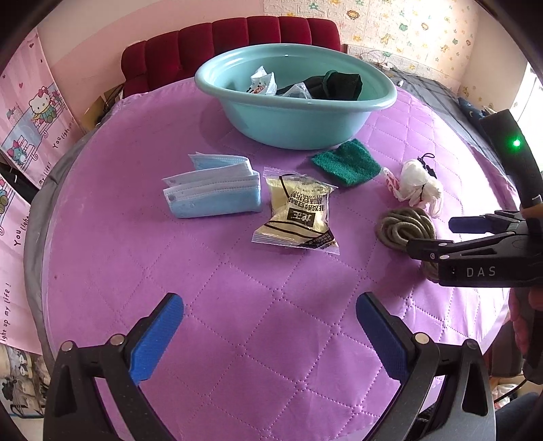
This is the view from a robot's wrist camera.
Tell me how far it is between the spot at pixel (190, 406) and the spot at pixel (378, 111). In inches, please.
about 20.0 inches
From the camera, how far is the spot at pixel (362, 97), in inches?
about 9.8 inches
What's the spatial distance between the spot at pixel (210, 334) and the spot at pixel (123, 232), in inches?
about 6.1 inches
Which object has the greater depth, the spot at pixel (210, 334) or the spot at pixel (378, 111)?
the spot at pixel (378, 111)
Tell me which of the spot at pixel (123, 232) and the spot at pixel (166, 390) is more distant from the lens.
the spot at pixel (123, 232)
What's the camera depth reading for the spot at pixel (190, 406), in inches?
about 5.1 inches
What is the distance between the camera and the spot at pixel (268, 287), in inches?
about 7.2 inches
